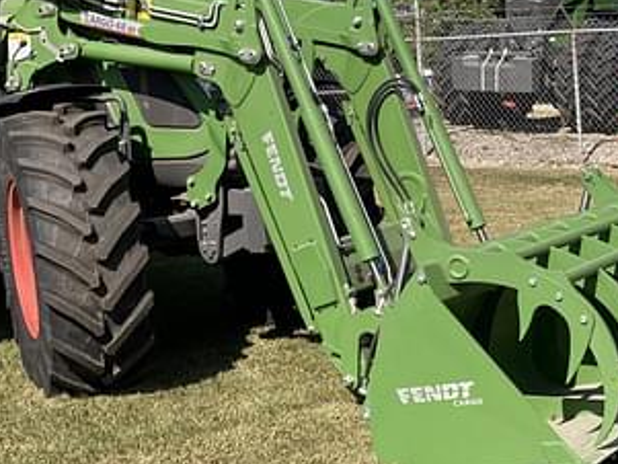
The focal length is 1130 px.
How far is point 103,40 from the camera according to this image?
4.80 m

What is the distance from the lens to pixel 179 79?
4.79 m

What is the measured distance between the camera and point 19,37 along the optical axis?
491 cm

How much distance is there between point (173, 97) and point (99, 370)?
124 cm

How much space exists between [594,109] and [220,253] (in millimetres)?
10909

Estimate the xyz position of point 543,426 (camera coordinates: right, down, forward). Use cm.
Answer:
(69, 57, 352)

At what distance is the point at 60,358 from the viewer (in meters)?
4.41

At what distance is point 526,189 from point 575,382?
6.63 meters

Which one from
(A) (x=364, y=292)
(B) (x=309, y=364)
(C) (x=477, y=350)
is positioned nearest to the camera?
(C) (x=477, y=350)

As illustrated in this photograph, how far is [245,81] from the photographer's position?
14.3 ft

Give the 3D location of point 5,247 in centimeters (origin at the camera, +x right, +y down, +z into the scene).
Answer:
(-129, 7, 471)

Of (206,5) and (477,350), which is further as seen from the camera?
(206,5)

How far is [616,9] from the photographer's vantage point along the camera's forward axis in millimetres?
15997

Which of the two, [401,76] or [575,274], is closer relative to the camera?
[575,274]

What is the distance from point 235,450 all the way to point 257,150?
3.70 feet

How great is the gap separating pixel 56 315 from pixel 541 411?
1.81m

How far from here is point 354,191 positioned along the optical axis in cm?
413

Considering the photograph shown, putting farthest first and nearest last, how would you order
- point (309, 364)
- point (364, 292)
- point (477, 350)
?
point (309, 364) > point (364, 292) > point (477, 350)

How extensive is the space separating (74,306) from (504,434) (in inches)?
65.7

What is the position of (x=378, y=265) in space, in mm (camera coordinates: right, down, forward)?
(246, 119, 4112)

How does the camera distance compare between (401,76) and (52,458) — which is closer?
(52,458)

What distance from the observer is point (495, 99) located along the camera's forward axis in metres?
15.9

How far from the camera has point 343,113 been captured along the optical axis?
16.0ft
